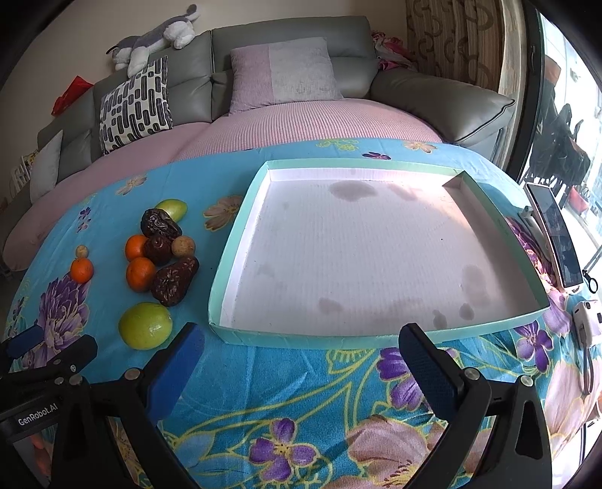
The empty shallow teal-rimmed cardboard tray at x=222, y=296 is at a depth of 17 cm.
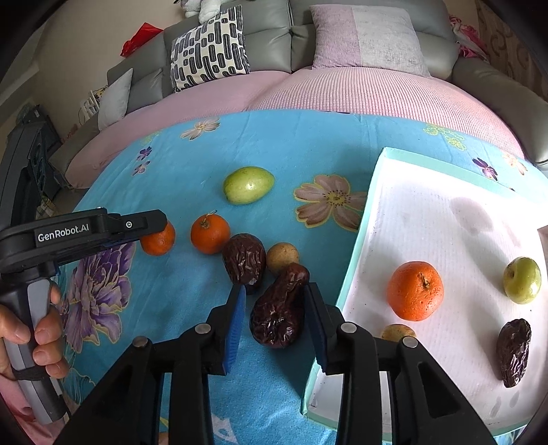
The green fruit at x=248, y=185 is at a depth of 19 cm.
